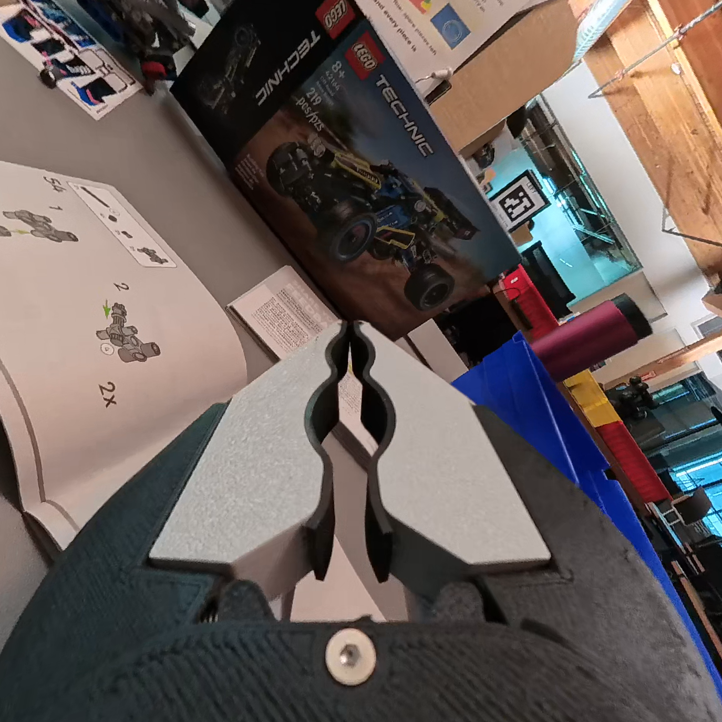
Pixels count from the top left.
Work out how far the spot at pixel (200,191) is from the open instruction booklet at (64,294).
0.164 m
Check the photo: how much farther is the spot at pixel (168,18) than the open instruction booklet at (64,294)?
0.130 m
In this picture, how far from the camera is the spot at pixel (200,191)?
0.278 m
From the camera, how far is the spot at pixel (22,547)?
0.109 m
Using depth, how far is the spot at pixel (84,322) from the spot at pixel (122,249)?
0.052 m
Tell me the distance from the viewpoint to the spot at pixel (122,249).
0.178 m
depth check: the spot at pixel (564,289) vs the spot at pixel (670,513), which is farther
the spot at pixel (670,513)
Find the depth of the spot at pixel (84,322).
0.140 m
